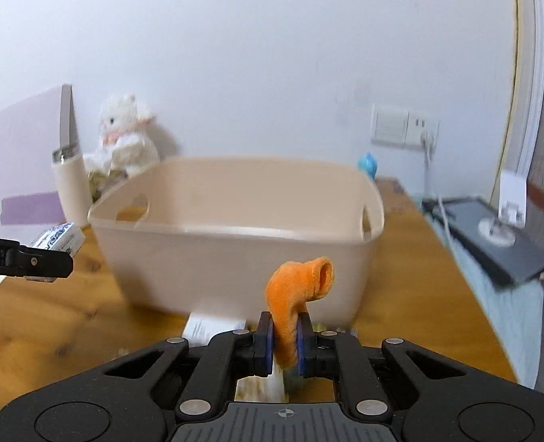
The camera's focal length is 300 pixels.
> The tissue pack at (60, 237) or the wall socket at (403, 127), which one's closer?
The tissue pack
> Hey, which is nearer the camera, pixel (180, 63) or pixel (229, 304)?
Pixel (229, 304)
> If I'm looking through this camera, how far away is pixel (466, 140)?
~64.1 cm
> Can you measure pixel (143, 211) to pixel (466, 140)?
~77.9 cm
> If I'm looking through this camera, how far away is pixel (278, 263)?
~23.7 cm
